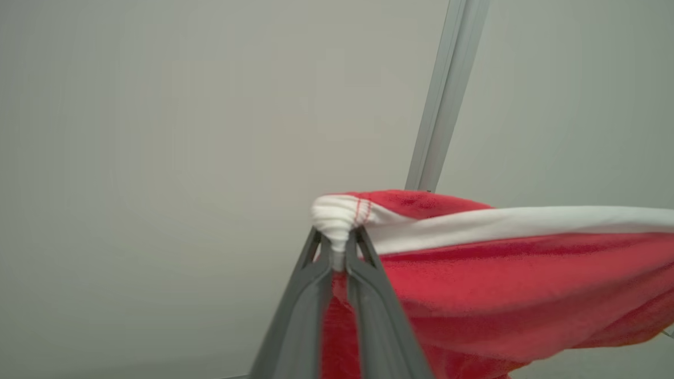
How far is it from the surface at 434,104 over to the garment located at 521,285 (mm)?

392

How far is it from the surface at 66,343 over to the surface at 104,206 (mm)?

280

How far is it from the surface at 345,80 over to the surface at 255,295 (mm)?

404

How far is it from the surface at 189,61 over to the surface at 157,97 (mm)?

61

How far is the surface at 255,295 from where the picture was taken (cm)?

51.5

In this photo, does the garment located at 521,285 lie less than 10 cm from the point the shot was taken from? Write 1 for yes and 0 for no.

0

